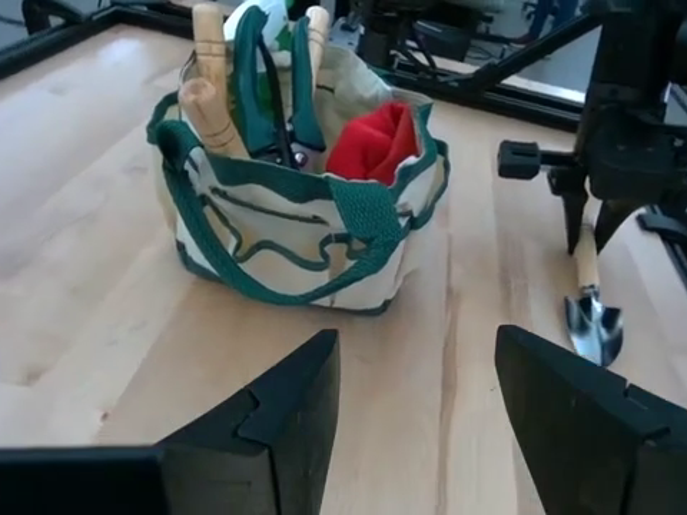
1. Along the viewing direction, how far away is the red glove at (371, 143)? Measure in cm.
About 26.3 cm from the camera.
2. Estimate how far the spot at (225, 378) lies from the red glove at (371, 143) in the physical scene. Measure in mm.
Looks like 168 mm.
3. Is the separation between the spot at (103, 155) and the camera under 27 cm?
no
